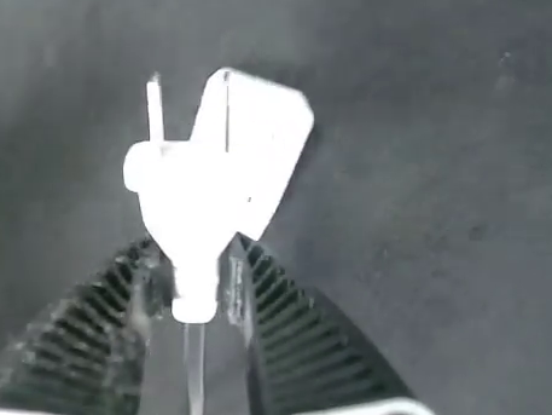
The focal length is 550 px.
<question>Which has more distance from the camera: the white outlet socket near (261, 134) or the white two-prong plug near (182, 195)? Answer in a sentence.</question>
<answer>It's the white outlet socket.</answer>
<question>Which of these two is further from the camera: the point at (383, 27), the point at (507, 295)? Tell me briefly.</question>
<answer>Farther: the point at (507, 295)</answer>
<question>Now determine: the point at (284, 344) or the point at (33, 67), which is farther from the camera? Answer in a sentence.</question>
<answer>The point at (33, 67) is deeper.</answer>
<question>distance camera the point at (542, 341)
Tell me briefly.</question>
<answer>Estimated at 0.223 m.</answer>
<question>How far from the point at (48, 293) is the white two-prong plug near (182, 195)? Tell me briefly.</question>
<answer>roughly 0.104 m</answer>
<question>The point at (476, 148) — depth? Answer in a sentence.</question>
<answer>Its depth is about 0.178 m.</answer>
<question>Please tell me the depth of the point at (48, 293) as seen from the camera. Answer in a sentence.</question>
<answer>I'd estimate 0.205 m.</answer>
<question>Between the point at (284, 344) and the white outlet socket near (261, 134), how far is it? Tell me briefly.</question>
<answer>Around 0.076 m, point to point.</answer>
